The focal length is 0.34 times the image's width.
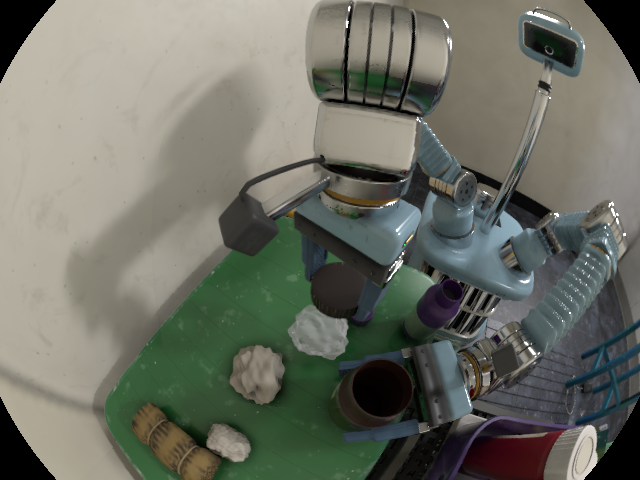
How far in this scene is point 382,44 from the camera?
0.06 m

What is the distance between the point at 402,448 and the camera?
181mm

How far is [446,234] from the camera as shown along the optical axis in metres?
0.59

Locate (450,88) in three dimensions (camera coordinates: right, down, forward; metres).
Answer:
(1.088, -1.264, 1.242)

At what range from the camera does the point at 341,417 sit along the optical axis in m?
0.16

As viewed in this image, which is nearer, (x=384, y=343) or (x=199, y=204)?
(x=384, y=343)

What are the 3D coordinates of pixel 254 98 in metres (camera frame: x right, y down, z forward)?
(-0.156, -0.336, 0.417)

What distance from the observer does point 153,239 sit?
0.33m

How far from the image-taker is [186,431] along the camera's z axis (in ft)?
0.58

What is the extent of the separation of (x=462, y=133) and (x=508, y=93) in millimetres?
607

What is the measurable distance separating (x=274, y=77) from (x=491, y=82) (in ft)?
5.93

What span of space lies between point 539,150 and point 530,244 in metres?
1.61

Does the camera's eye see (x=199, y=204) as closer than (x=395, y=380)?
No

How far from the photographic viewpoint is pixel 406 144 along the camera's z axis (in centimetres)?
10.5

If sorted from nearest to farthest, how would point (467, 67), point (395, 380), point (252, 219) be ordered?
point (252, 219), point (395, 380), point (467, 67)

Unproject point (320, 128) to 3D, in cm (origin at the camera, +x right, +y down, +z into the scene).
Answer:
(0.0, -6.3, 11.1)

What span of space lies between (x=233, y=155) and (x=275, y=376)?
452mm

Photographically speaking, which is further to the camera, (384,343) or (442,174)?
(442,174)

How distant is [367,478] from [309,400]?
0.619ft

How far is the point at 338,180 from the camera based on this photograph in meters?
0.12

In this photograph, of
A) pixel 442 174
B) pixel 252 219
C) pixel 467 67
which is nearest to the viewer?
pixel 252 219

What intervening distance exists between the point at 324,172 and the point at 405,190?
0.174 feet

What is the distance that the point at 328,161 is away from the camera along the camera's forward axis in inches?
4.62
